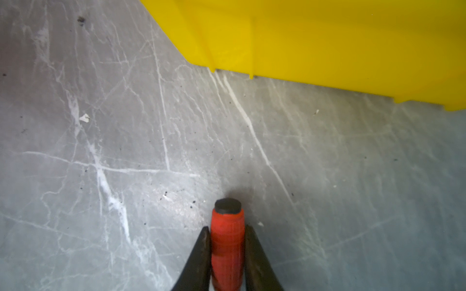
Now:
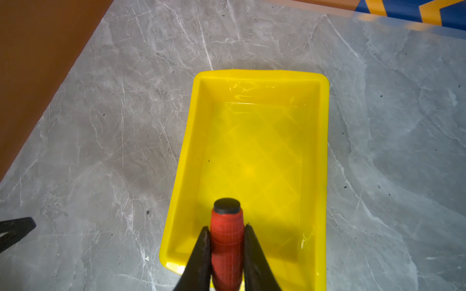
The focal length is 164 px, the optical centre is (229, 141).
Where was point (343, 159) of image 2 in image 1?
out of view
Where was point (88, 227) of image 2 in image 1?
out of view
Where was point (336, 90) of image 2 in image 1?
out of view
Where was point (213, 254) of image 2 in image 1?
on the gripper
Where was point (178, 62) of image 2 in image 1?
out of view
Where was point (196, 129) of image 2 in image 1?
out of view
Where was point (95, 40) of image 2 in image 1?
out of view
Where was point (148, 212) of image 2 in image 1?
[82, 22]
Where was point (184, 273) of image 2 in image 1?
on the gripper
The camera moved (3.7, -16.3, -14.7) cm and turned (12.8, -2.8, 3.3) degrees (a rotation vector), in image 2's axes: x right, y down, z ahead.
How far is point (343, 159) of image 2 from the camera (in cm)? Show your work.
Match in image 1: out of view, so can't triangulate
Estimated depth ≈ 24.6 cm
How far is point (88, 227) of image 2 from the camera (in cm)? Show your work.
Match in image 1: out of view, so can't triangulate
Estimated depth ≈ 30.1 cm
